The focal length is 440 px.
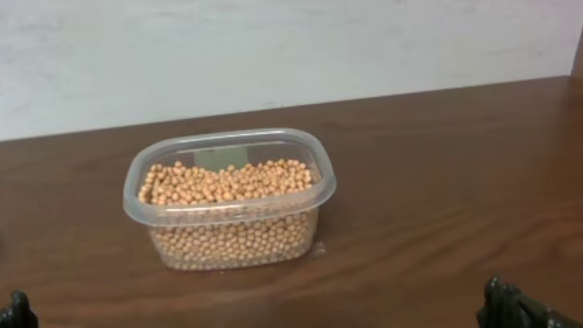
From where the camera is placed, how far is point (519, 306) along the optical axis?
0.09 metres

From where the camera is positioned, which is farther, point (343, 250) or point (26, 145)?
point (26, 145)

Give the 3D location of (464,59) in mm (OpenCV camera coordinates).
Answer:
(249, -151, 670)

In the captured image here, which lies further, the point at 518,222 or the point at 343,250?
the point at 518,222

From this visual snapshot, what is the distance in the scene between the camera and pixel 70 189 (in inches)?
18.16

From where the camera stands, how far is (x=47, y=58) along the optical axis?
1.745 feet

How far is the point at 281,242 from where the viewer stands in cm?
33.8

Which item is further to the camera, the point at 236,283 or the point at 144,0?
the point at 144,0

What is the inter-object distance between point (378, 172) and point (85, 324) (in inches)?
12.51

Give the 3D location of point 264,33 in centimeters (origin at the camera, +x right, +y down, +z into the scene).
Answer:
(-3.7, -17.0, 58.4)

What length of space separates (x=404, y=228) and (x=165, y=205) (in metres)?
0.21

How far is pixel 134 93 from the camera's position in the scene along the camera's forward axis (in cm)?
57.8

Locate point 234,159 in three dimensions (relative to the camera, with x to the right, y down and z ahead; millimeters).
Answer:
(-53, -4, 399)

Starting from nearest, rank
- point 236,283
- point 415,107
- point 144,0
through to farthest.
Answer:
point 236,283, point 144,0, point 415,107

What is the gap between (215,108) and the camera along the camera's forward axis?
2.019 feet

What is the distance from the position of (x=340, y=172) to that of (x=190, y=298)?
22.3cm

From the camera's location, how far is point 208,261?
0.34m

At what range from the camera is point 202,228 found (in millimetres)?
316

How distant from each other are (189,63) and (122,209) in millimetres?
236

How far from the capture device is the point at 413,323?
0.31m

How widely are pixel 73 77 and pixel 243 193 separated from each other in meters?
0.34

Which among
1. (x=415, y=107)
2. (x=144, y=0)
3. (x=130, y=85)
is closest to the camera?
(x=144, y=0)

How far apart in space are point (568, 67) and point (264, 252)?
0.62 m
